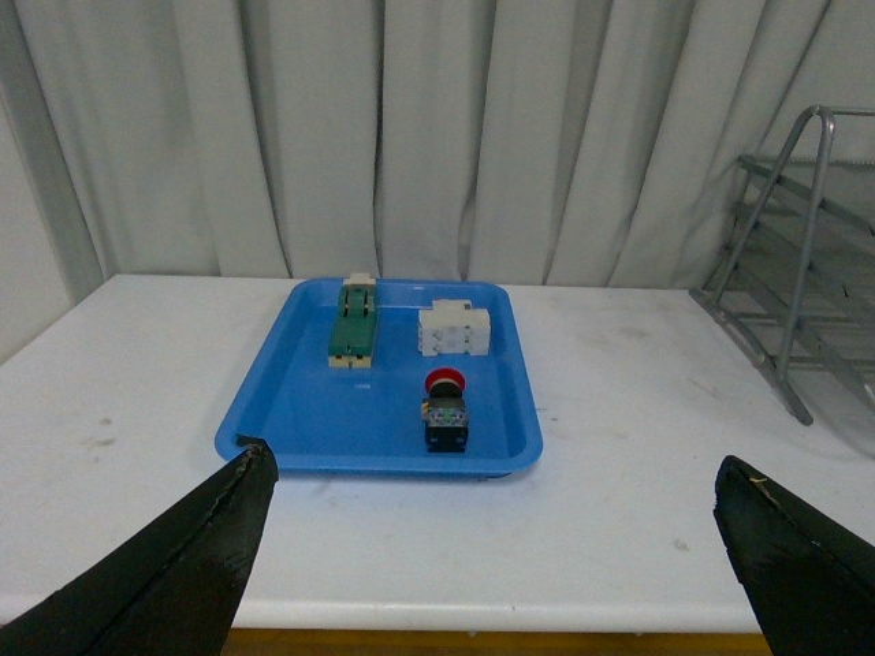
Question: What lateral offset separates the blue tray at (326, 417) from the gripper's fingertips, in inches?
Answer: The arm's lateral step to align the jaws with the blue tray at (326, 417) is 4.3 in left.

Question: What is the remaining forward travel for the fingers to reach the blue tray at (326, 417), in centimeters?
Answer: Looking down the gripper's axis, the fingertips are behind the blue tray at (326, 417) by 31.6 cm.

